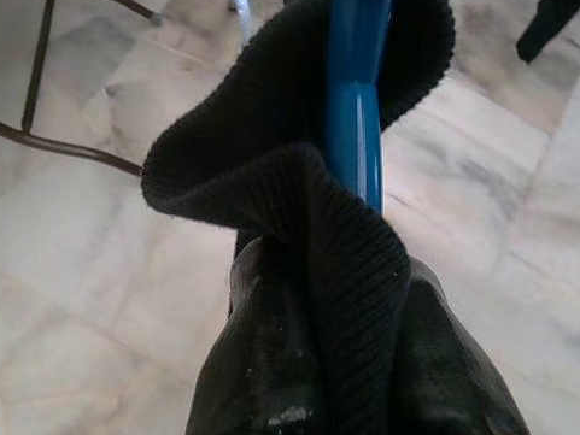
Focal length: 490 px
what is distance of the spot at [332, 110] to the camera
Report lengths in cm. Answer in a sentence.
Its depth is about 8.3 centimeters.
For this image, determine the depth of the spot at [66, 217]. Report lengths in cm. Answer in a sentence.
I'd estimate 84.4 centimeters.
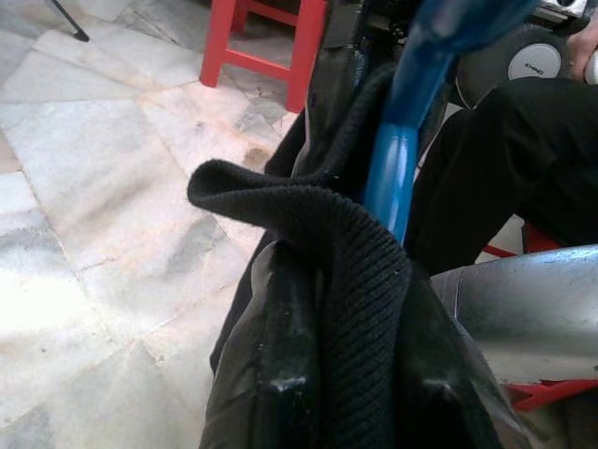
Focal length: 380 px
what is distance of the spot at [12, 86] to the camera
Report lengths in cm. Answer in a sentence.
Its depth is about 94.6 centimeters.
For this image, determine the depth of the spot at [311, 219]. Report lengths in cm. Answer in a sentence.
I'd estimate 7.0 centimeters.
